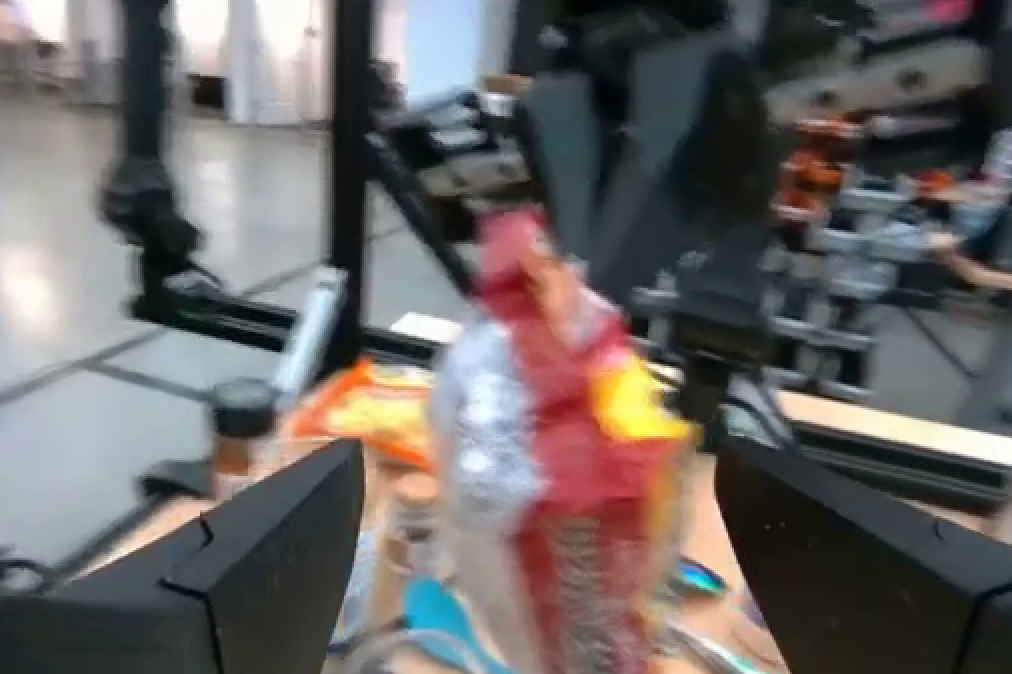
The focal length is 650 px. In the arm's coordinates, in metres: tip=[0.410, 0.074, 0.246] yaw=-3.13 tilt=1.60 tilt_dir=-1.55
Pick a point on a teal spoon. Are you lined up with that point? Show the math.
Teal spoon: pixel (435, 609)
Where the gripper would land if it went straight down: (537, 460)
Offset right in the picture ≈ -0.012 m
Offset up in the picture ≈ 0.212 m (measured parallel to the ground, though from here the point appears below the landing spot)
Picture right, in the arm's axes = (cos(yaw), sin(yaw)) = (cos(-3.13), sin(-3.13)) = (-1.000, -0.012)
Picture up, in the arm's axes = (-sin(yaw), cos(yaw)) = (0.012, -1.000)
Move = offset right × picture right + offset up × picture up = -0.012 × (-1.000, -0.012) + 0.212 × (0.012, -1.000) = (0.015, -0.212) m
Target = tip + move = (0.410, 0.074) + (0.015, -0.212) = (0.425, -0.138) m
Distance to move = √(0.015² + (-0.212)²) = 0.213 m
Lined up (within 0.02 m)? 0.213 ≥ 0.02, so no
